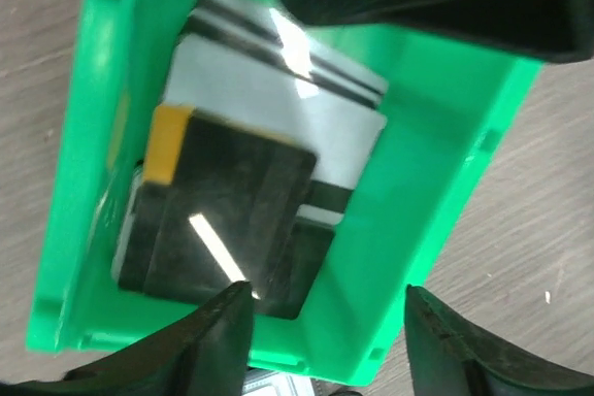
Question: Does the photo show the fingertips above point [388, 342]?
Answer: yes

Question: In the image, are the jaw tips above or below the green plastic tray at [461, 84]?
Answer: below

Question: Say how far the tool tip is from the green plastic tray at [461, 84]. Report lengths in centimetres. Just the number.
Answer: 9

